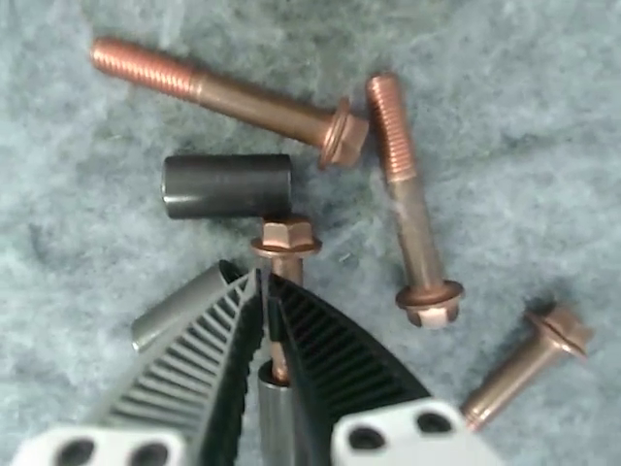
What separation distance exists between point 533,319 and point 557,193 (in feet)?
0.129

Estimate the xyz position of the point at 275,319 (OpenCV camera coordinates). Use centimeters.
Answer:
(-0.7, 2.4, 11.7)

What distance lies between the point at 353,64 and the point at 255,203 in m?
0.046

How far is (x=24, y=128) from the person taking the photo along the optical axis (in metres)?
0.126

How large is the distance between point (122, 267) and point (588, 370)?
0.512ft

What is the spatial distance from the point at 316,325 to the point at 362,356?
0.015 m

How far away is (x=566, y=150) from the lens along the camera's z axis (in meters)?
0.123

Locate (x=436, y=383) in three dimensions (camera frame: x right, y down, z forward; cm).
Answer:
(4.5, 5.1, 14.9)

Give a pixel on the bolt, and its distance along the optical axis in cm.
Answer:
(286, 244), 12.0 cm

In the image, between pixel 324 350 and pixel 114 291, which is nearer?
pixel 324 350

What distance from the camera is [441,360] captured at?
0.145 metres

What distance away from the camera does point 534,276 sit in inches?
5.32

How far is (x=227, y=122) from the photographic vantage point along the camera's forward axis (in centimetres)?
12.3

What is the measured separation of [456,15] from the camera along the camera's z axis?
0.370 feet

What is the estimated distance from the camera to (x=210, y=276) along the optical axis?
12.8cm

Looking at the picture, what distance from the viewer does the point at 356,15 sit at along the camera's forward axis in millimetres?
114
